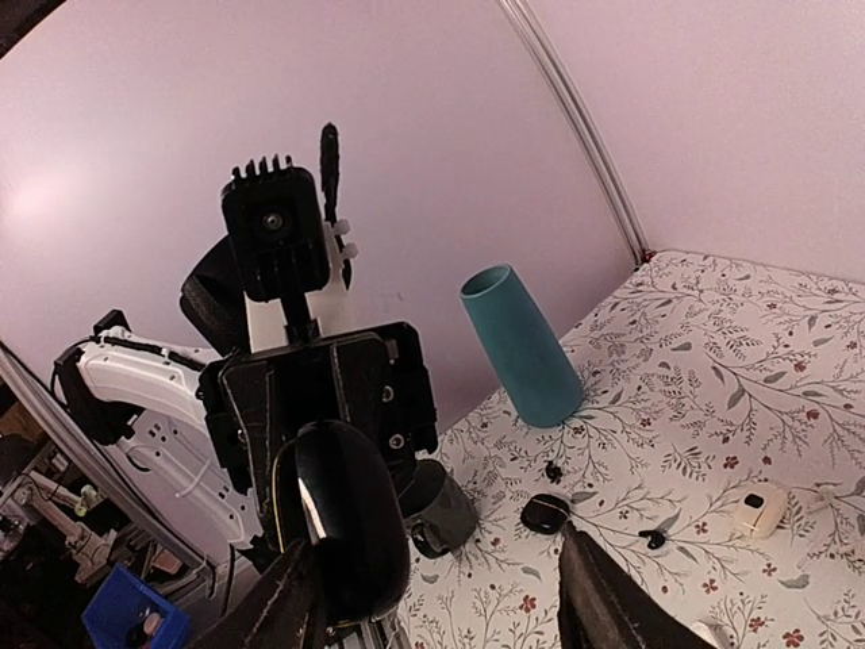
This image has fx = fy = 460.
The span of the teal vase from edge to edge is 3.2 inches.
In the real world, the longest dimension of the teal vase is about 8.6 inches.
